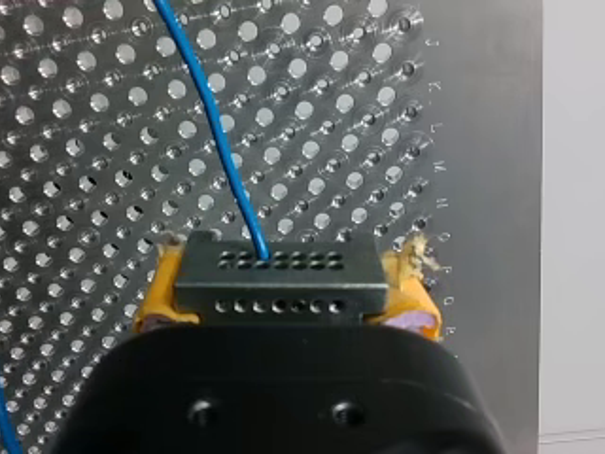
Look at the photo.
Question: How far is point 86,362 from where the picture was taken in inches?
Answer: About 13.8in.

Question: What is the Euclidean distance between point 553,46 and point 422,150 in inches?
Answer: About 3.5in.

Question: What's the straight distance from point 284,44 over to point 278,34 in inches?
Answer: About 0.2in.

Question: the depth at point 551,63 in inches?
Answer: About 12.0in.

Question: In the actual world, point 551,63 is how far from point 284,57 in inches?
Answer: About 5.6in.

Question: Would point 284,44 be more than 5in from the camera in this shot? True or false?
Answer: True.

